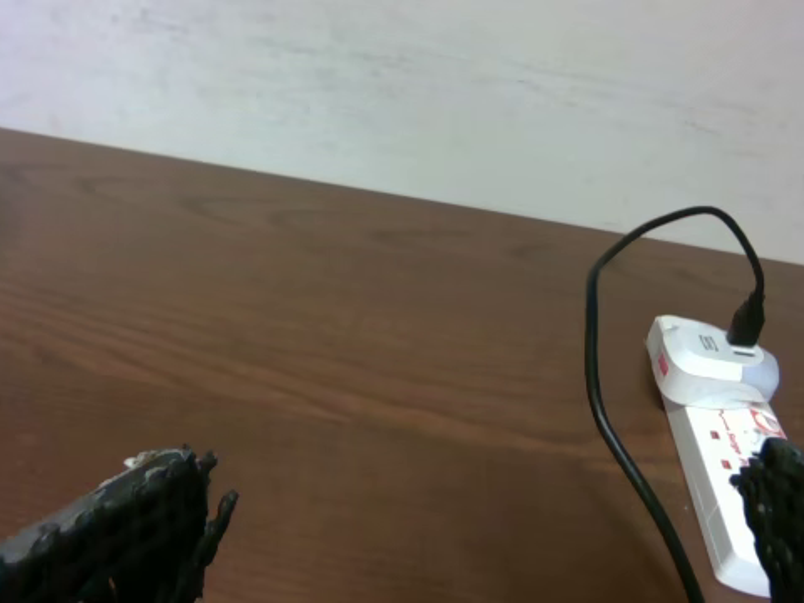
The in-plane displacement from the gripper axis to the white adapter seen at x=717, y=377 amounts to 0.150 m right and 0.107 m down.
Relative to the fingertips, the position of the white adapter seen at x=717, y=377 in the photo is higher.
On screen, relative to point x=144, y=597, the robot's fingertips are higher.
